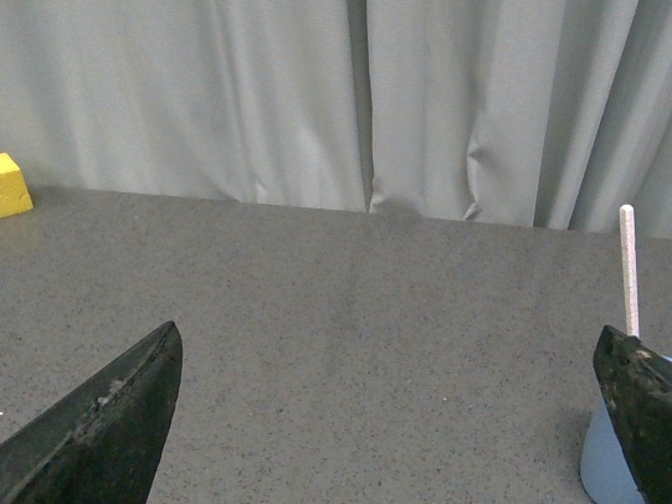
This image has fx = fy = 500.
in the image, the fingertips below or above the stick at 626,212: below
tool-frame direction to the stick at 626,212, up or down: down
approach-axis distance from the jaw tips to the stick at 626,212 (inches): 7.1
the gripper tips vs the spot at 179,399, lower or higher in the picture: higher
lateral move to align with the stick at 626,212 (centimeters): right 15.8
